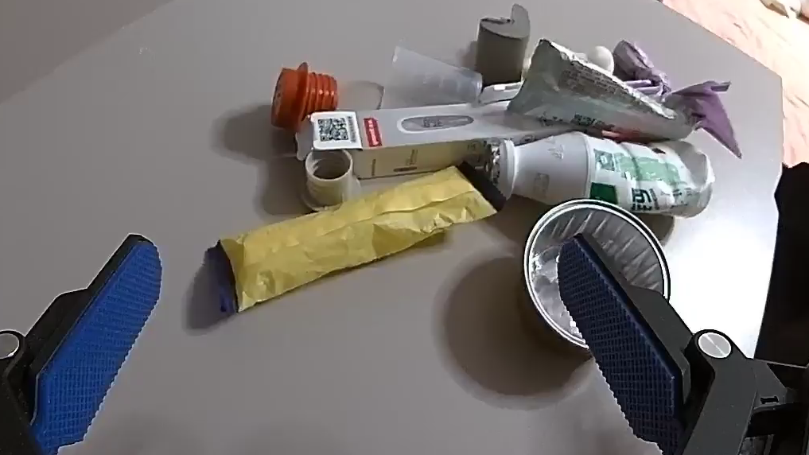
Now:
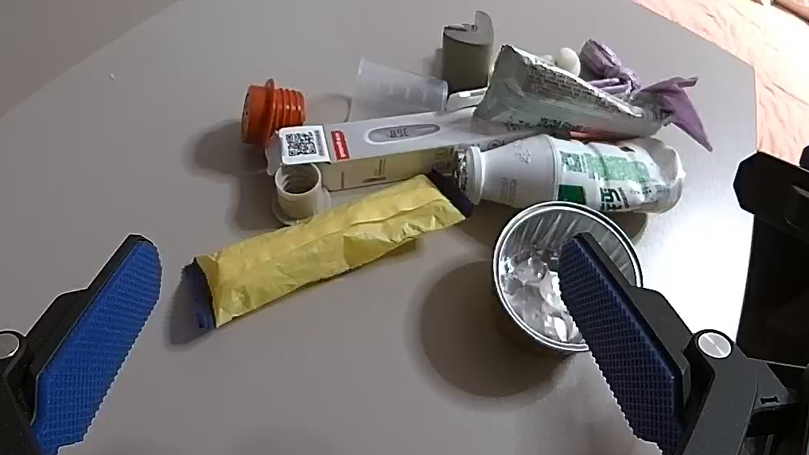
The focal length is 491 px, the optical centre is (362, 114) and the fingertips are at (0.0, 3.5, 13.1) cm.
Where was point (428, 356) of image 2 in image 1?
[453, 351]
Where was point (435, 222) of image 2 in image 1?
[466, 214]
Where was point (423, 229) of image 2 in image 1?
[454, 221]
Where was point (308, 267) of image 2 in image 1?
[336, 253]
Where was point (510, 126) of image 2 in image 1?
[543, 122]
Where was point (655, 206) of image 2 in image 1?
[685, 209]
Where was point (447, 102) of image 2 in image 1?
[481, 94]
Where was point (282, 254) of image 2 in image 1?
[310, 239]
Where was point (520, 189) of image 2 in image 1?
[552, 185]
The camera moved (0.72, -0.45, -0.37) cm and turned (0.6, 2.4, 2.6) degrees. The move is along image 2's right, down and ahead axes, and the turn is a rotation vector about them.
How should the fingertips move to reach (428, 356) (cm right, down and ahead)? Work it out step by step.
Same point in image 1: (453, 351)
Lens distortion: too large to triangulate
Depth ~ 21.4 cm
Right of the camera ~ 3.2 cm
Down from the camera ~ 11.7 cm
Offset = (right, down, depth) - fingertips = (3.2, 11.7, 21.4) - (0.0, 3.5, 13.1) = (3.2, 8.2, 8.3) cm
Between the fingers? no
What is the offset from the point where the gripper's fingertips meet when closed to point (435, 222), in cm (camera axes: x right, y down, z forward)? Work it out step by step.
Same point in image 1: (466, 214)
Lens distortion: too large to triangulate
Depth ~ 24.8 cm
Right of the camera ~ 3.8 cm
Down from the camera ~ 5.6 cm
Offset = (right, down, depth) - fingertips = (3.8, 5.6, 24.8) - (0.0, 3.5, 13.1) = (3.8, 2.1, 11.7) cm
Between the fingers? no
